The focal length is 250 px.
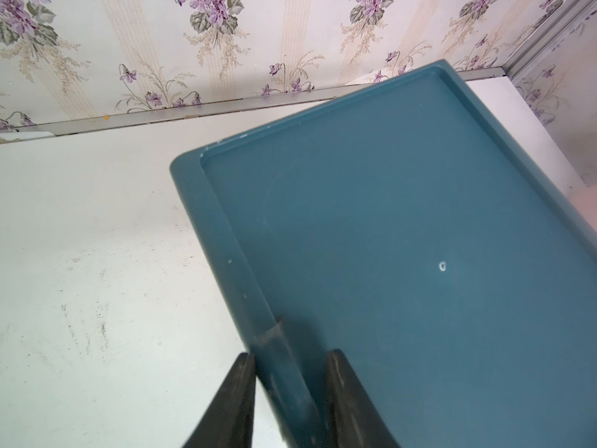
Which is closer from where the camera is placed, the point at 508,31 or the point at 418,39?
the point at 418,39

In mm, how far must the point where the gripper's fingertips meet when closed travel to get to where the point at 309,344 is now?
10

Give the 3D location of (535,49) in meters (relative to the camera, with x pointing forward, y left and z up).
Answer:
(0.552, -0.513, 0.355)

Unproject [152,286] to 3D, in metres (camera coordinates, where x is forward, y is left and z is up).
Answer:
(0.295, 0.175, -0.069)

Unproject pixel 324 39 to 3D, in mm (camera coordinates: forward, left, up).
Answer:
(388, -40, 268)

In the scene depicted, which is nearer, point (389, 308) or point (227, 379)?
point (227, 379)

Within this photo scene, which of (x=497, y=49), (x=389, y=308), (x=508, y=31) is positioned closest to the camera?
(x=389, y=308)

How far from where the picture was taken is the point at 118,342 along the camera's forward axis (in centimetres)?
27.2

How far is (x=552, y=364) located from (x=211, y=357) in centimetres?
28.3

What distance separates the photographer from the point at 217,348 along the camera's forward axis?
28.7cm

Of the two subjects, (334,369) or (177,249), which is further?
(177,249)

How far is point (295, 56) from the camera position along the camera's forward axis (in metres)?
0.397

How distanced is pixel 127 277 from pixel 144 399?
0.409 feet

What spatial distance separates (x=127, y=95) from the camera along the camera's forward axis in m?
0.358

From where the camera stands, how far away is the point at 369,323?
0.363ft

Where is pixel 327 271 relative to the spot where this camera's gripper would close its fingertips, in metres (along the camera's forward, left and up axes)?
(0.019, -0.016, 0.029)

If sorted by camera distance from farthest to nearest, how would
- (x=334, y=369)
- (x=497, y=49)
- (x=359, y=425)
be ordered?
(x=497, y=49)
(x=334, y=369)
(x=359, y=425)

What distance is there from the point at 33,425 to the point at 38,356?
0.192ft

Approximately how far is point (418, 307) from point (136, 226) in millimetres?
330

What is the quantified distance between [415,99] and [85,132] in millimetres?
424

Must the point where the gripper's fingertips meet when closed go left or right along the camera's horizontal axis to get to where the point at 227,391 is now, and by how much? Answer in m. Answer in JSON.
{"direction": "left", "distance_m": 0.018}

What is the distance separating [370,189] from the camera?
0.437ft

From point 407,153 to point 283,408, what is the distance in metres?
0.132

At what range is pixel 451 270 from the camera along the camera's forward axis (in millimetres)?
126

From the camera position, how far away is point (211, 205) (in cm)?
11.1

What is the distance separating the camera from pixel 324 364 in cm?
10.2

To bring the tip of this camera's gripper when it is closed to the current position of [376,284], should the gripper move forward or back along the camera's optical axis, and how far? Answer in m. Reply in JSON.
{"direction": "forward", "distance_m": 0.021}
